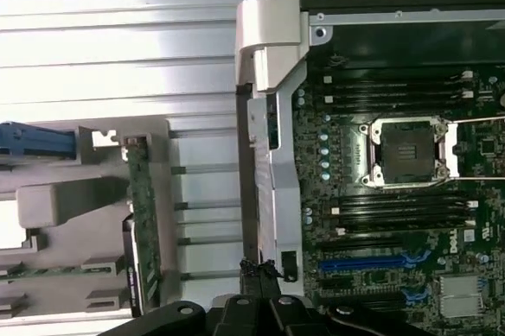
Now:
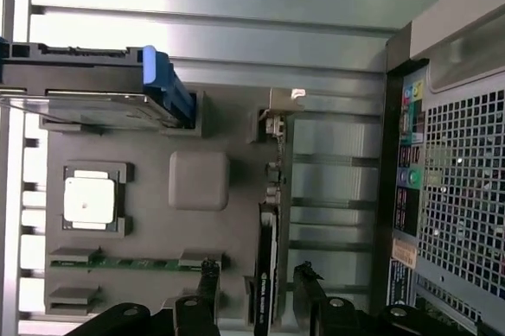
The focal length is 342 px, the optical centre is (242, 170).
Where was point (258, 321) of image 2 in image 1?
[132, 305]
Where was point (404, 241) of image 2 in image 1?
[259, 229]
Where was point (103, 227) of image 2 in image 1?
[19, 245]
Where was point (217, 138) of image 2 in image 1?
[106, 162]
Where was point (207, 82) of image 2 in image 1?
[95, 117]
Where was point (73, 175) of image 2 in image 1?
out of view
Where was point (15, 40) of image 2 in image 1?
out of view
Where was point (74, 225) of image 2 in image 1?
out of view
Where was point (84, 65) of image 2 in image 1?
out of view
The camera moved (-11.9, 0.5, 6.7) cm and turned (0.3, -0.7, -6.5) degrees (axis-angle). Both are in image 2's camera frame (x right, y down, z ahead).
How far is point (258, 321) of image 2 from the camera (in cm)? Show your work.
Same point in image 1: (132, 305)
Lens distortion: small
Corrected for the turn = (132, 305) rotated by (-0.3, 0.7, 6.5) degrees = (122, 293)
Disparity in x = 122 − 258 = -136 px
Pixels from centre = 122 − 242 = -120 px
Depth = (focal length × move right − pixels from centre × move ahead) / disparity = (342 × (-11.9) − (-120) × 6.7) / (-136) = (-4069.8 − (-804)) / (-136) = -3265.8 / (-136) = 24.0 cm
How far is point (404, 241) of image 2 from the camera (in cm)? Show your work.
Same point in image 1: (259, 229)
Lens distortion: small
Corrected for the turn = (259, 229) rotated by (-0.3, 0.7, 6.5) degrees = (256, 233)
Disparity in x = 256 − 404 = -148 px
Pixels from centre = 256 − 242 = 14 px
Depth = (focal length × move right − pixels from centre × move ahead) / disparity = (342 × (-11.9) − 14 × 6.7) / (-148) = (-4069.8 − 93.8) / (-148) = -4163.6 / (-148) = 28.1 cm
